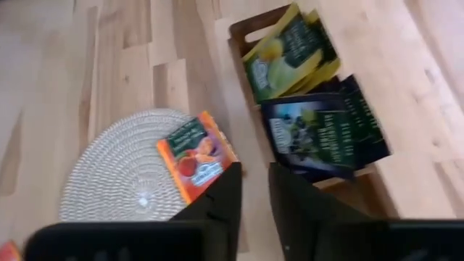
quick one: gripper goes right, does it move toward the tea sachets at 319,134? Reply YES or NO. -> YES.
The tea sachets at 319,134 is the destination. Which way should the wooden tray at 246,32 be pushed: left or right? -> Right.
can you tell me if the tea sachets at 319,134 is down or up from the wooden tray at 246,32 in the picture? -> Down.
